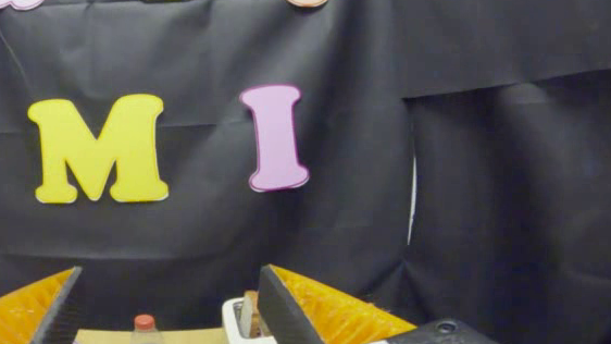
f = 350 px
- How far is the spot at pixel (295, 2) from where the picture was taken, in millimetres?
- 908 mm
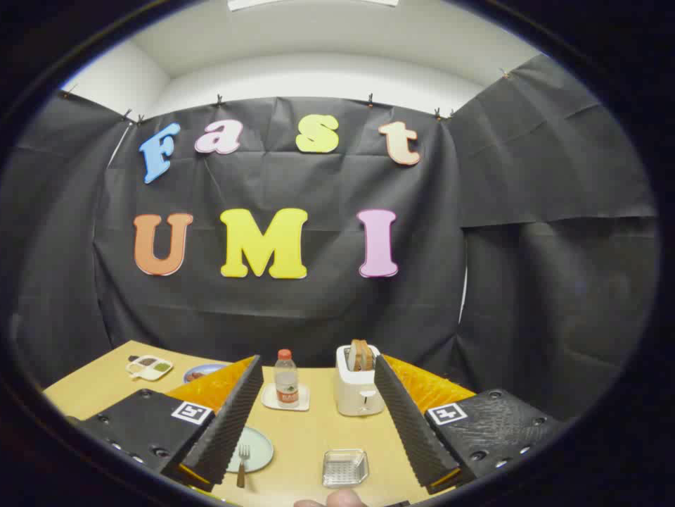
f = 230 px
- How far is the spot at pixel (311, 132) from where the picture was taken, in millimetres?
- 886 mm
